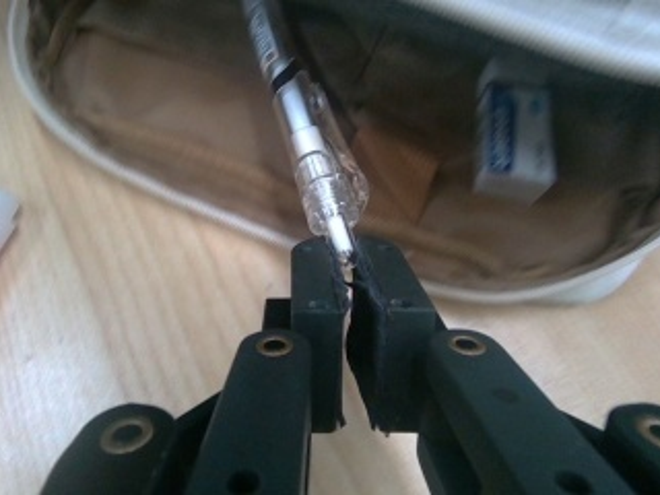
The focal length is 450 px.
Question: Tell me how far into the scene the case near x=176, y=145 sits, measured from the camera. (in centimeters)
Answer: Approximately 14.4 centimeters.

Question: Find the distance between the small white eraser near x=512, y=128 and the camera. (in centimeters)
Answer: Roughly 12.9 centimeters.

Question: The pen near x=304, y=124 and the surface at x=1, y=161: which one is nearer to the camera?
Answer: The nearer one is the pen near x=304, y=124.

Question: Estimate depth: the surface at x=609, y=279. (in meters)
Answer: Its depth is about 0.132 meters.

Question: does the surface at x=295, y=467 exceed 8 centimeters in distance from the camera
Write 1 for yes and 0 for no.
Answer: 0

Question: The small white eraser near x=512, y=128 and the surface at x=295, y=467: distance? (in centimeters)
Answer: About 11.3 centimeters, straight-line.

